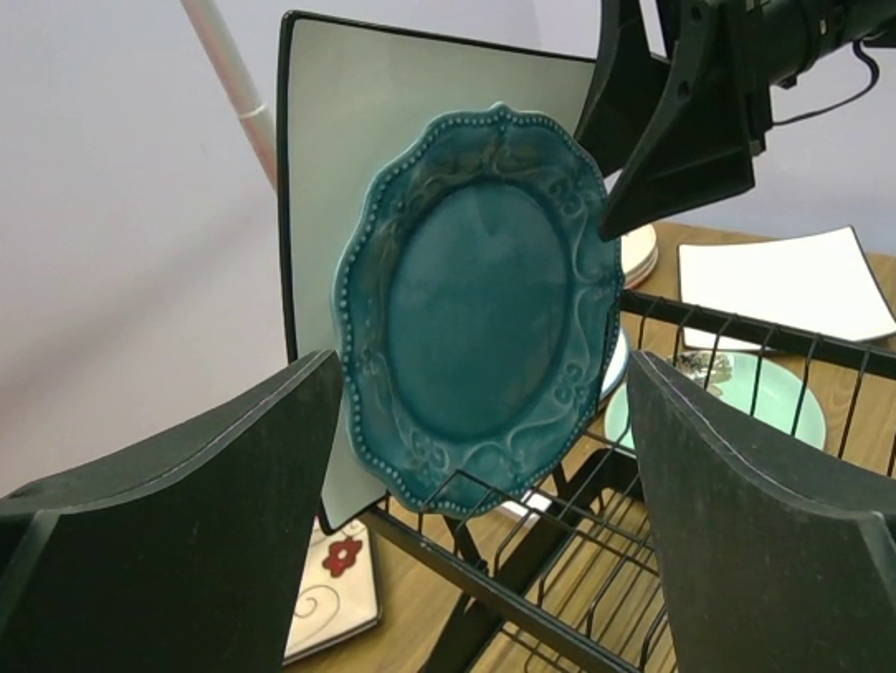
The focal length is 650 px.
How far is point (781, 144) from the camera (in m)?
0.851
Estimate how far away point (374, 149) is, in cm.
27.4
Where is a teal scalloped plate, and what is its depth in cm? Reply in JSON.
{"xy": [476, 293], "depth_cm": 32.3}
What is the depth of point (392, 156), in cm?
28.2
